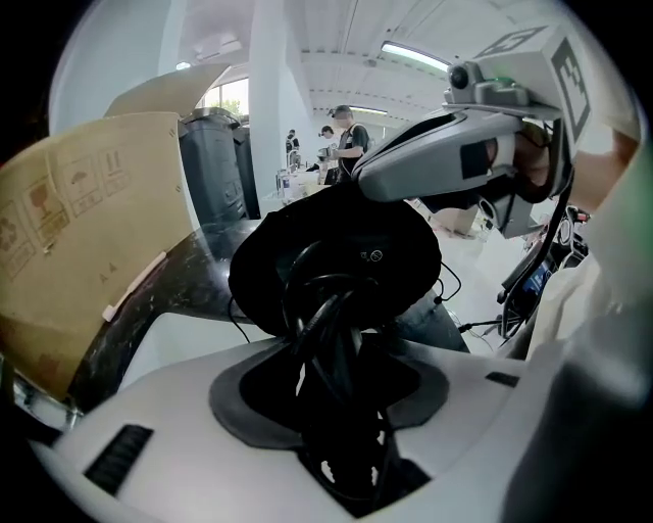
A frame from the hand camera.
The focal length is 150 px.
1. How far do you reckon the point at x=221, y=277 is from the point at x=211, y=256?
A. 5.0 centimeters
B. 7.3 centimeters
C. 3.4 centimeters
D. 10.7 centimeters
B. 7.3 centimeters
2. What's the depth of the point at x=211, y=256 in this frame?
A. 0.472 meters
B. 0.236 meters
B. 0.236 meters
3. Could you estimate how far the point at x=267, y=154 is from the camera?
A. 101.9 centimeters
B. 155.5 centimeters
A. 101.9 centimeters
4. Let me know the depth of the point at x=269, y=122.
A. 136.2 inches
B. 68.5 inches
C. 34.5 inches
C. 34.5 inches
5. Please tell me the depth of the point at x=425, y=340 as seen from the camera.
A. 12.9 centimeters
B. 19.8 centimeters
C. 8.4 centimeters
A. 12.9 centimeters
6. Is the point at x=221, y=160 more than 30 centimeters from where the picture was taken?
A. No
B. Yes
B. Yes
